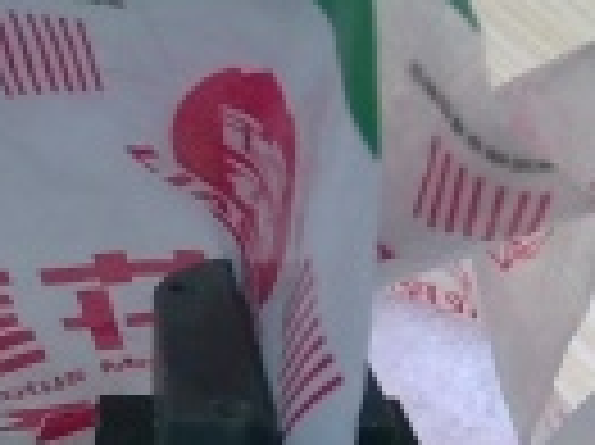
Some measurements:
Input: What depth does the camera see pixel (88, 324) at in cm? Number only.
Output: 11.8
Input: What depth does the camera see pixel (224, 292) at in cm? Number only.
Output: 9.7
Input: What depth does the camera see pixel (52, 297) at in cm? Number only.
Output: 11.5
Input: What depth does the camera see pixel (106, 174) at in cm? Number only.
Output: 9.3
